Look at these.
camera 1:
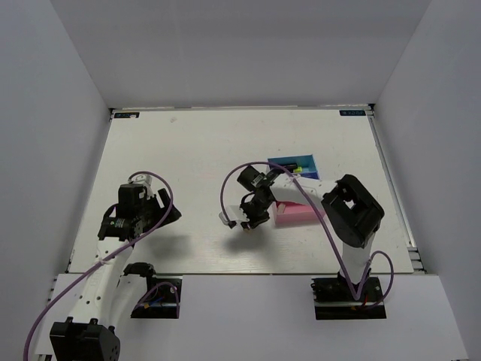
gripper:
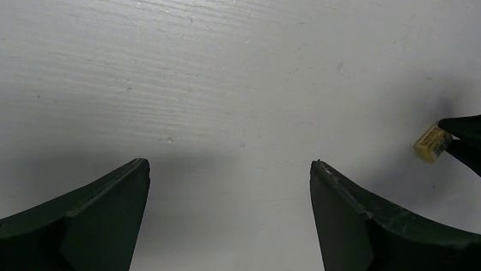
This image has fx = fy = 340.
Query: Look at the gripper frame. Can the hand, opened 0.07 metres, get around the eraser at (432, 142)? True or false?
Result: True
